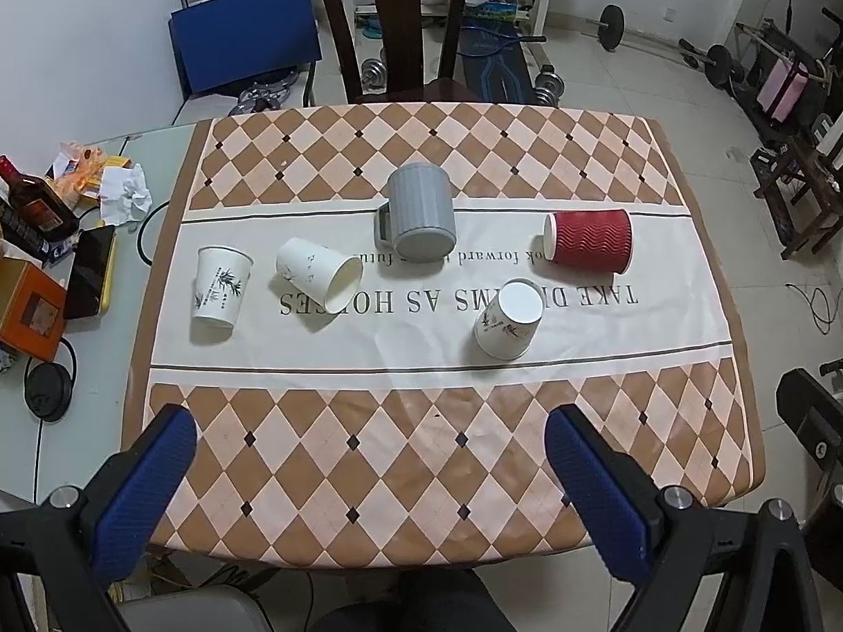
When the white paper cup seen at column 324, row 273 is pulled away from the red paper cup seen at column 585, row 239, which side of the white paper cup seen at column 324, row 273 goes first, left or right?
Left.
A curtain drawn across the picture starting from the left side would cover which first, the red paper cup seen at column 585, row 239 or the grey mug?
The grey mug.
